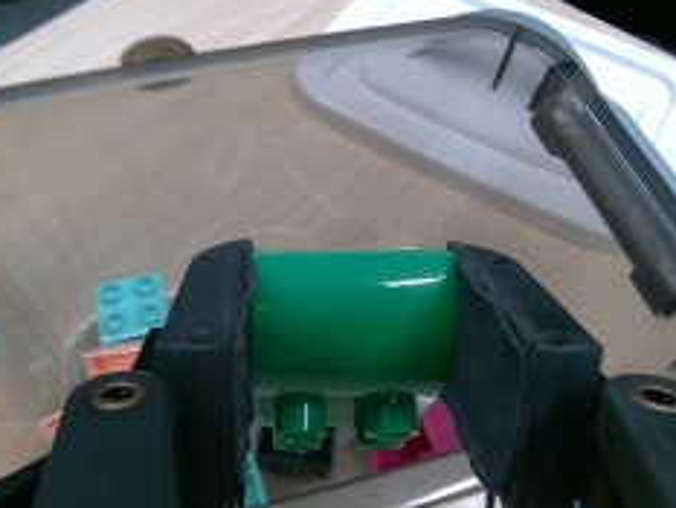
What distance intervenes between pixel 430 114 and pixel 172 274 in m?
0.145

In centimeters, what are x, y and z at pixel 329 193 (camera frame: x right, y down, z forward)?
(-0.6, -3.5, 36.0)

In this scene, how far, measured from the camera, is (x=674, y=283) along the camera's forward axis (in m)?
0.203

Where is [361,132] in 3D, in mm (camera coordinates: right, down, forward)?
(10, -53, 279)

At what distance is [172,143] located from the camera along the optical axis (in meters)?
0.250

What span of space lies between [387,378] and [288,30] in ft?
1.251

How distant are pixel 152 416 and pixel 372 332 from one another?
41 millimetres

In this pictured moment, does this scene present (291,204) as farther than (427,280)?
Yes

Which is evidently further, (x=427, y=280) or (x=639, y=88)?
(x=639, y=88)

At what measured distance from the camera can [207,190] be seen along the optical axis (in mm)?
278

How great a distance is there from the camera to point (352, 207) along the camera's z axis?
0.355m

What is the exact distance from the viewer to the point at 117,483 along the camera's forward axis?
0.186 feet

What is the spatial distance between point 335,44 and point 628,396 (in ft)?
0.628

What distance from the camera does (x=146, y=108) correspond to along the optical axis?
232mm

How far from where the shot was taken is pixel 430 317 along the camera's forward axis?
0.325 ft

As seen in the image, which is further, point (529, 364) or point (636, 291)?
point (636, 291)

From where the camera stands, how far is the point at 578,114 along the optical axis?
0.236 meters

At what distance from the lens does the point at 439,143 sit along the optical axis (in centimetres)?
29.6

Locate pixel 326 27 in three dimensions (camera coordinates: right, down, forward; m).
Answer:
(-0.009, -0.158, 0.442)

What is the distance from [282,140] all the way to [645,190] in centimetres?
14.0

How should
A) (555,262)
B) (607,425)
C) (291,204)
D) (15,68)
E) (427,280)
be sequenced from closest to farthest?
1. (607,425)
2. (427,280)
3. (291,204)
4. (555,262)
5. (15,68)

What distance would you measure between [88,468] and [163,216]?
23.3 centimetres

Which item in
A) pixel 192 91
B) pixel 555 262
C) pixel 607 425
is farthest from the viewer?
pixel 555 262
